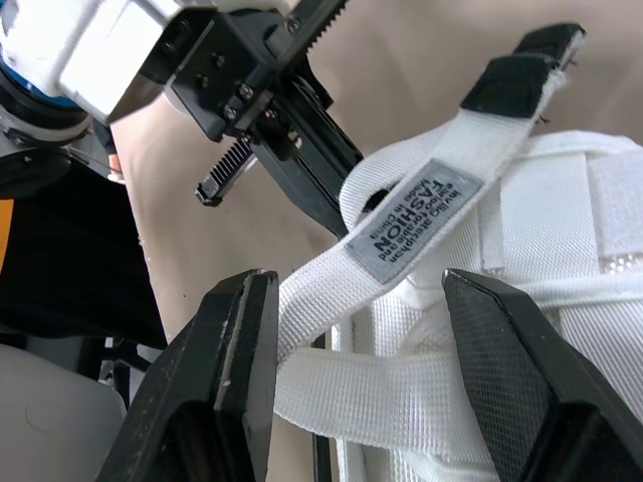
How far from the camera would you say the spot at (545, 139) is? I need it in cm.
Approximately 10.7 cm.
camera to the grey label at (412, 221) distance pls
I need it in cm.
Approximately 9.9 cm.
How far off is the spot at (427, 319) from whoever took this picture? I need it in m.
Approximately 0.109 m.
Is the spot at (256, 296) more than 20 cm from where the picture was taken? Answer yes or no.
No.
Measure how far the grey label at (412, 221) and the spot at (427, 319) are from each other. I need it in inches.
Approximately 1.2 in.
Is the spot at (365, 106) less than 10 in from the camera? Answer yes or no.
Yes.
